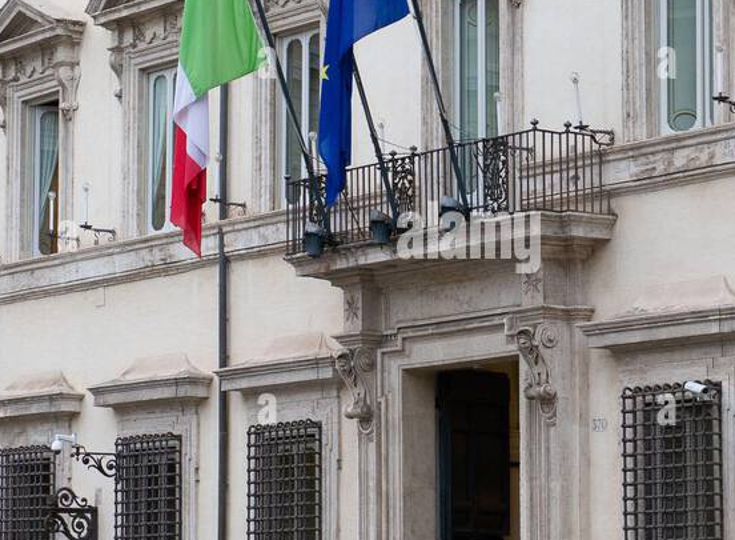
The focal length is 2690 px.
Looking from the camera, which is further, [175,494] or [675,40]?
[175,494]

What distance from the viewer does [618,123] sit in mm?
24043

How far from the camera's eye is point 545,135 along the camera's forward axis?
2447cm

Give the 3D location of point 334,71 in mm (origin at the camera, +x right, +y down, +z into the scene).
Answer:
(-293, -1790, 24300)

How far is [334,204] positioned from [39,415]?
6.80 m

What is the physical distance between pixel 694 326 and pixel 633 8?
3.08 metres

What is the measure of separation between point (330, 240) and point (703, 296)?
4.32 metres

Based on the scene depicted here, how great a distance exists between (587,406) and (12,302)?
9.86 metres

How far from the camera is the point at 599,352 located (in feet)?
79.0

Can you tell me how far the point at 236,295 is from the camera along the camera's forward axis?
92.9 ft

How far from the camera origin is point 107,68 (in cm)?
3058

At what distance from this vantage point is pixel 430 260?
984 inches

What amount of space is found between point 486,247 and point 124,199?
7000mm

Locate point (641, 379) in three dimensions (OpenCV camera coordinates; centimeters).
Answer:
(241, 96, 2357)

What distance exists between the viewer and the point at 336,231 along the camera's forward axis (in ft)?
85.5

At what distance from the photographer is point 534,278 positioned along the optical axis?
24.1 meters

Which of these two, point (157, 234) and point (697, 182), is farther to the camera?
point (157, 234)

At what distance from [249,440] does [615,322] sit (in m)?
5.66

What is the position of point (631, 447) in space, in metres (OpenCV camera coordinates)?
(2.32, 1.56, 23.57)

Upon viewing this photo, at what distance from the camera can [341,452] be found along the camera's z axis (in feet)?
87.8
